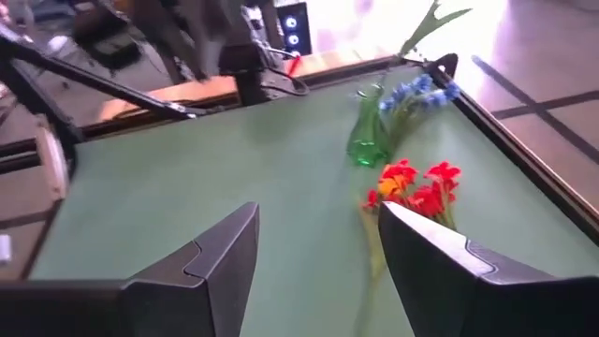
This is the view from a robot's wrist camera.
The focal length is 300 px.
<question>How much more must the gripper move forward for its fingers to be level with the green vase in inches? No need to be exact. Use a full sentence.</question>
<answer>Counting only the direction the gripper points, the green vase is ahead of the jaw tips by 14 inches.</answer>
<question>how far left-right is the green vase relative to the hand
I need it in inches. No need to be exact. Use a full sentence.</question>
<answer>Compared with the fingertips, the green vase sits off to the side by 4 inches right.</answer>
